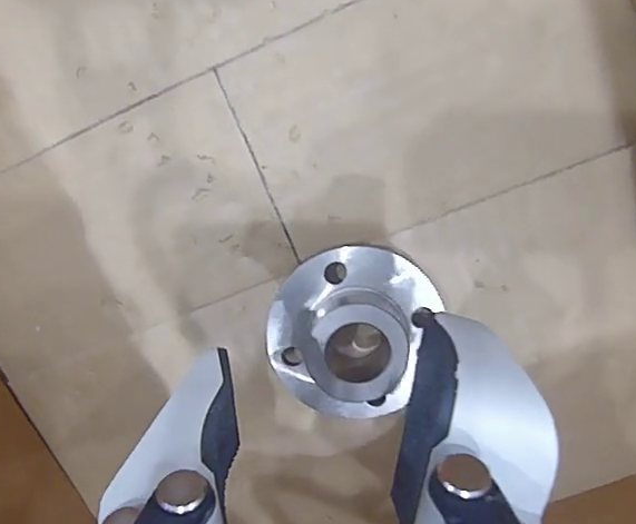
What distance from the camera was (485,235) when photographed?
6.41 inches

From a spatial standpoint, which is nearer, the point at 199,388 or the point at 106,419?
the point at 199,388

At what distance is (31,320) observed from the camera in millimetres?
175

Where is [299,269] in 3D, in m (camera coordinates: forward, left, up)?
(0.161, 0.007, -0.003)

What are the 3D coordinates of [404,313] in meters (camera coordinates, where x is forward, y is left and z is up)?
(0.158, -0.024, -0.015)

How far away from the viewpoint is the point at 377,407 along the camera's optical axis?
166 millimetres

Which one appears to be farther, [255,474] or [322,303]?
[255,474]

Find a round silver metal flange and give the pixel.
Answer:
[340, 338]

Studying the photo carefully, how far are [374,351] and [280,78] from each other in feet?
0.263

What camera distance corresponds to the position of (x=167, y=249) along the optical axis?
0.168 meters

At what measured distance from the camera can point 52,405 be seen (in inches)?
7.10

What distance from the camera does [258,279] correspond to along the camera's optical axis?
16.9 centimetres

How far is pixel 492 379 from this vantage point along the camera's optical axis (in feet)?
0.329

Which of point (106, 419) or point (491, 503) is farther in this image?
point (106, 419)

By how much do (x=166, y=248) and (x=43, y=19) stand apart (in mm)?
69

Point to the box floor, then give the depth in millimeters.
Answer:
[304, 16], 154 millimeters

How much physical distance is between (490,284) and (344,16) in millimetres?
85

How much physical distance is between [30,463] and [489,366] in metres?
0.157

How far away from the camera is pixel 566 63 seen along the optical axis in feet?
0.502
